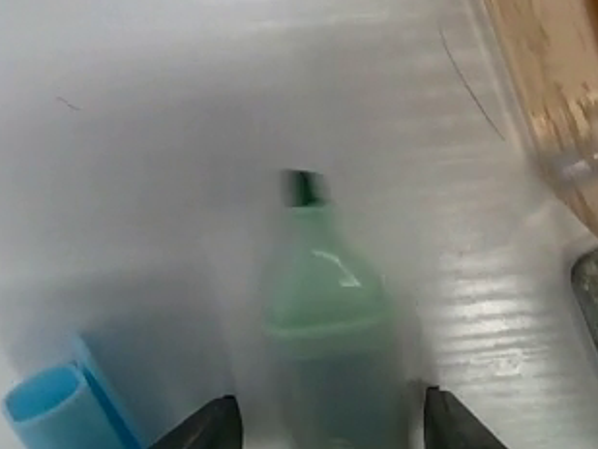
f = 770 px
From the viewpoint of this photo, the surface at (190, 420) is 0.13 m away.
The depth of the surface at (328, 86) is 0.13 m.
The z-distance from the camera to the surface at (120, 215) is 0.14 m.
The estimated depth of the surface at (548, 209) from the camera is 0.14 m.
